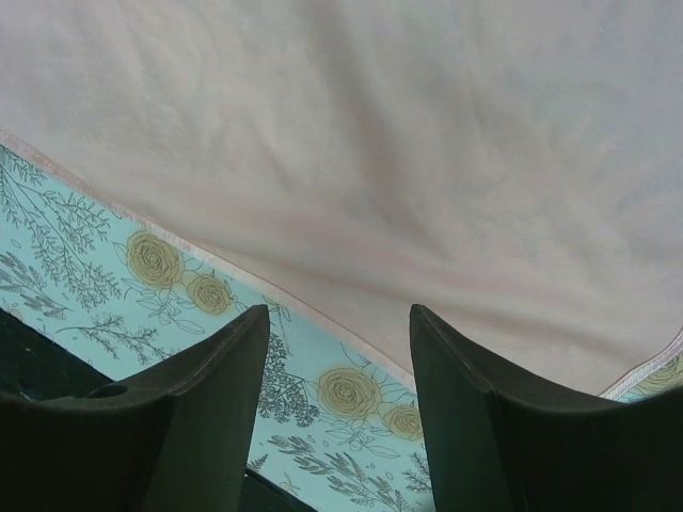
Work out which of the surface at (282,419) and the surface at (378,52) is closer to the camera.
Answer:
The surface at (378,52).
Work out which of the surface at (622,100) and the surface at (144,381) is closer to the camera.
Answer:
The surface at (144,381).
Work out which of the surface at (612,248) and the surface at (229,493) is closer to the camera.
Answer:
The surface at (229,493).
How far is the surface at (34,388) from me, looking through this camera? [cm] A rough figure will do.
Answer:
33 cm.
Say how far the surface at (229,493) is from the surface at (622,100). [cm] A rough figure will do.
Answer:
20 cm.
